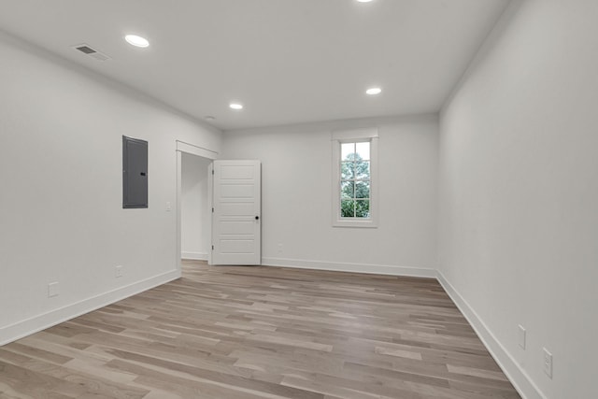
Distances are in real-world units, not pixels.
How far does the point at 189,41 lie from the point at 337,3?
1351mm

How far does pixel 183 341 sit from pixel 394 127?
4226mm

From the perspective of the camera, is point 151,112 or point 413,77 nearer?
point 413,77

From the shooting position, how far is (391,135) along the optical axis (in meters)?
4.79

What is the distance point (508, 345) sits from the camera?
78.7 inches

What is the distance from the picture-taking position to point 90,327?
2.72 metres

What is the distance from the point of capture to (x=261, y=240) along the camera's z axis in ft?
18.0

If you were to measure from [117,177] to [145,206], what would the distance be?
1.79 feet

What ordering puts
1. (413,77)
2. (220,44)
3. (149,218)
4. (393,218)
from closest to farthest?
(220,44)
(413,77)
(149,218)
(393,218)

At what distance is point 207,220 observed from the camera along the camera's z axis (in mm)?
5879

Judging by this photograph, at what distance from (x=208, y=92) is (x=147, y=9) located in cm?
165

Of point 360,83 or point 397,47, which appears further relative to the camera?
point 360,83

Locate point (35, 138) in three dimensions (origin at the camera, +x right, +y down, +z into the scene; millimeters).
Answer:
(-2413, -555, 2619)

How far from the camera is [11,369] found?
6.72 feet

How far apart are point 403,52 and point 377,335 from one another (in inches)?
104

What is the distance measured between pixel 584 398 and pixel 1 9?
426 centimetres

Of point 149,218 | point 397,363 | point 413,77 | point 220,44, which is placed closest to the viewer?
point 397,363

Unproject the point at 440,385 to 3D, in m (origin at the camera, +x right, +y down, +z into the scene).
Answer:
(0.92, 1.21, 1.87)

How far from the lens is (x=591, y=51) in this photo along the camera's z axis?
4.07 feet

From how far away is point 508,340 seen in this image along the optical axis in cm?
200

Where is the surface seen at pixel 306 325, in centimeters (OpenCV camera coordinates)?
(8, 123, 279)

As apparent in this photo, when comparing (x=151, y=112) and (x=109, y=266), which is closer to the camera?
(x=109, y=266)

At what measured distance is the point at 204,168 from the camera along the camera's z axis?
6020mm
